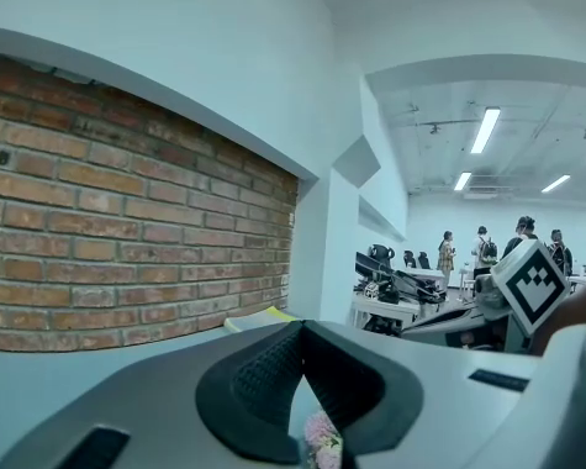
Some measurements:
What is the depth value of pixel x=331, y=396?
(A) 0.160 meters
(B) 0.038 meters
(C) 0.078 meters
(C) 0.078 meters

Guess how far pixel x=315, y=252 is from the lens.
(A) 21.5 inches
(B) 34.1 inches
(B) 34.1 inches

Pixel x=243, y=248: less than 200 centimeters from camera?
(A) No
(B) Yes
(B) Yes

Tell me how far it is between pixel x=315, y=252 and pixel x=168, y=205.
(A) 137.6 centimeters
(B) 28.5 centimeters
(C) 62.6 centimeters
(C) 62.6 centimeters

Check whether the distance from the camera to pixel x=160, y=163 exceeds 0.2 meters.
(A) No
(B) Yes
(B) Yes

